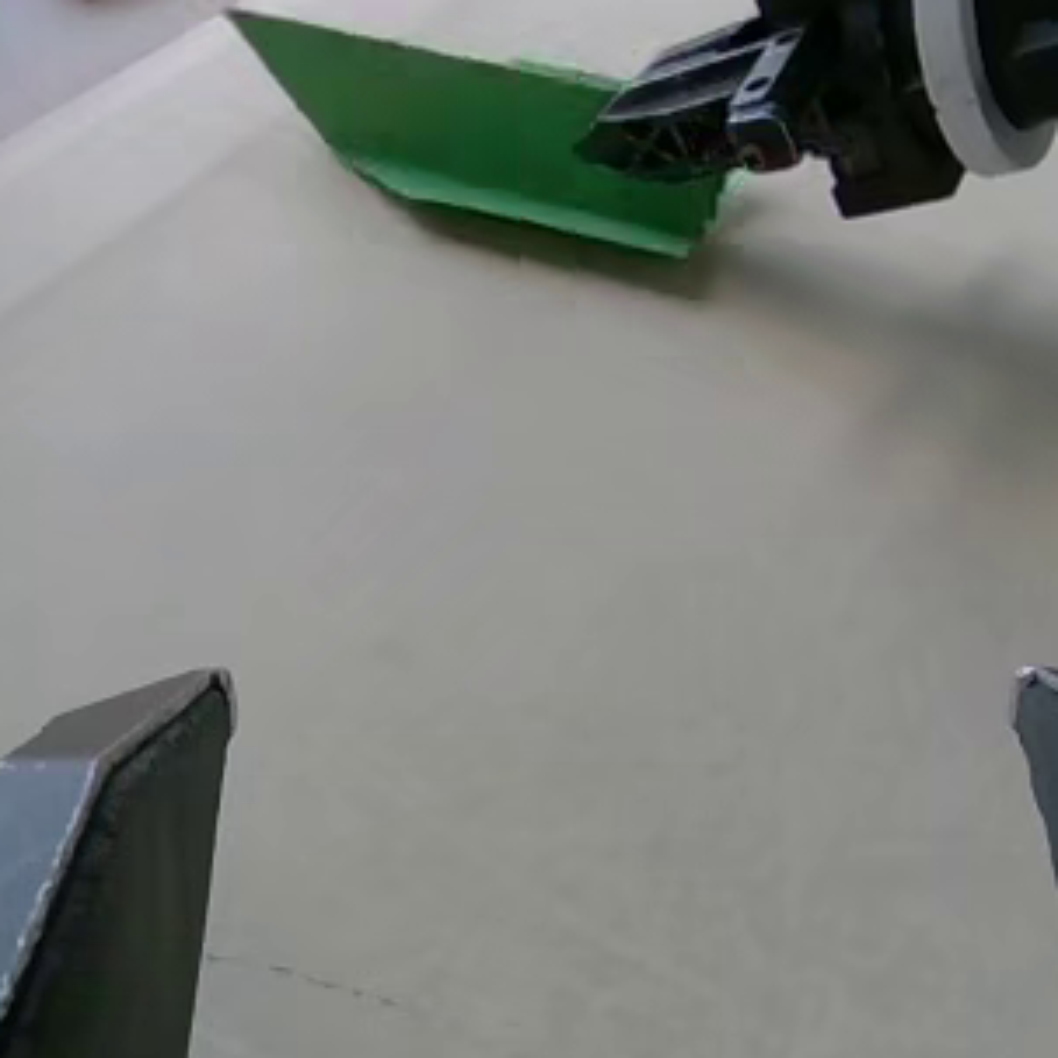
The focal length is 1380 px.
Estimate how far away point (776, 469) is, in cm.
31.0
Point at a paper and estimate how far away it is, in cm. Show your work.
Pixel: (455, 130)
Edges: (454, 205), (486, 62)
Apparent span = √((486 - 454)² + (205 - 62)²) = 147 px
Actual span ≈ 3.9 cm
Distance from the camera = focal length × actual span / apparent span = 1380 × 3.9 / 147 = 36.6 cm
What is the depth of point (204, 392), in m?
0.313
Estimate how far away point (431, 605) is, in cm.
26.7
